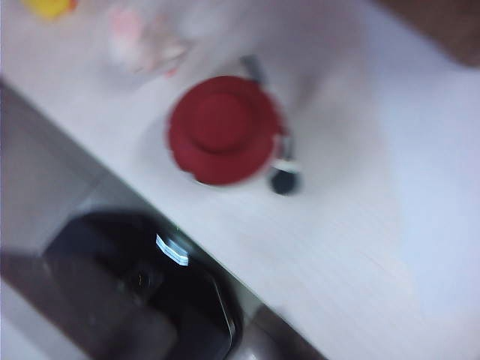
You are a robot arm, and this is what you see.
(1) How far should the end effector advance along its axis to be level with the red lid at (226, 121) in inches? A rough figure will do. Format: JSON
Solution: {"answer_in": 4}
